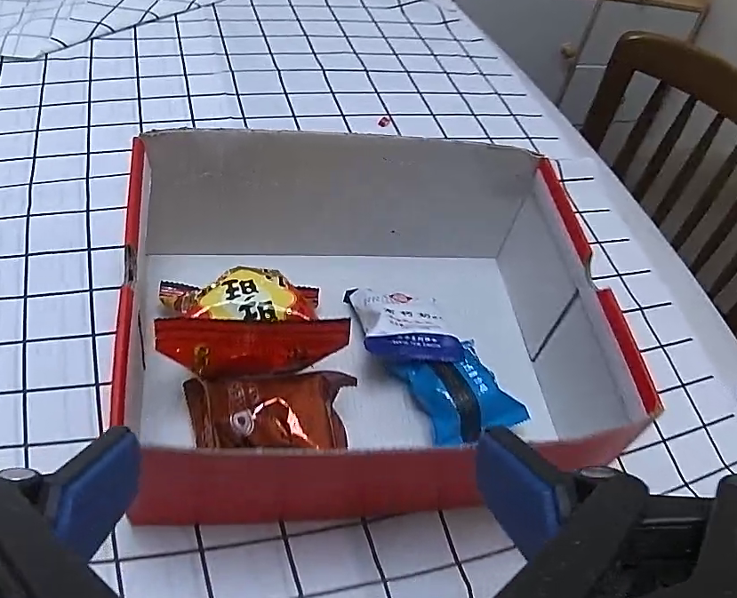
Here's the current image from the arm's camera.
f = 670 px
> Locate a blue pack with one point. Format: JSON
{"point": [462, 397]}
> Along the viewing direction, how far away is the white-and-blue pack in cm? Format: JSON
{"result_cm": 43.0}
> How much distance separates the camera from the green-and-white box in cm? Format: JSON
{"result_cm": null}
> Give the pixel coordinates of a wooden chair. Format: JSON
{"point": [724, 149]}
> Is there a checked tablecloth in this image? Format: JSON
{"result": true}
